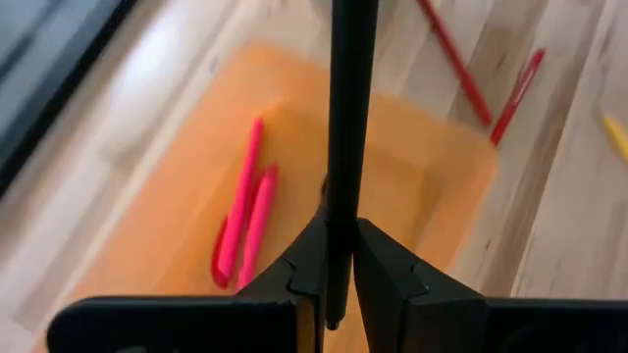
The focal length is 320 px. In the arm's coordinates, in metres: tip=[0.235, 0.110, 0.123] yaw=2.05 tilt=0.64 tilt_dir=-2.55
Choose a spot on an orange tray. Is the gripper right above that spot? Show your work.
Orange tray: pixel (412, 157)
Going straight down, the gripper lands at: (345, 234)
Gap right in the picture ≈ 0.055 m
Gap up in the picture ≈ 0.076 m
Picture right, in the arm's axes = (cos(yaw), sin(yaw)) = (cos(2.05), sin(2.05)) = (-0.461, 0.887)
Picture up, in the arm's axes = (-sin(yaw), cos(yaw)) = (-0.887, -0.461)
Move = gap right × picture right + gap up × picture up = 0.055 × (-0.461, 0.887) + 0.076 × (-0.887, -0.461) = (-0.093, 0.014) m
Goal = tip + move = (0.235, 0.110) + (-0.093, 0.014) = (0.142, 0.124) m
Distance to move = √((-0.093)² + 0.014²) = 0.094 m
Lined up (within 0.02 m)? 0.094 ≥ 0.02, so no
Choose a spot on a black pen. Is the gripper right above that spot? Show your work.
Black pen: pixel (348, 118)
Going straight down, the gripper lands at: (345, 234)
Gap right in the picture ≈ 0.001 m
Gap up in the picture ≈ 0.024 m
Picture right, in the arm's axes = (cos(yaw), sin(yaw)) = (cos(2.05), sin(2.05)) = (-0.461, 0.887)
Picture up, in the arm's axes = (-sin(yaw), cos(yaw)) = (-0.887, -0.461)
Move = gap right × picture right + gap up × picture up = 0.001 × (-0.461, 0.887) + 0.024 × (-0.887, -0.461) = (-0.022, -0.010) m
Goal = tip + move = (0.235, 0.110) + (-0.022, -0.010) = (0.213, 0.100) m
Distance to move = √((-0.022)² + (-0.010)²) = 0.024 m
Lined up (within 0.02 m)? 0.024 ≥ 0.02, so no
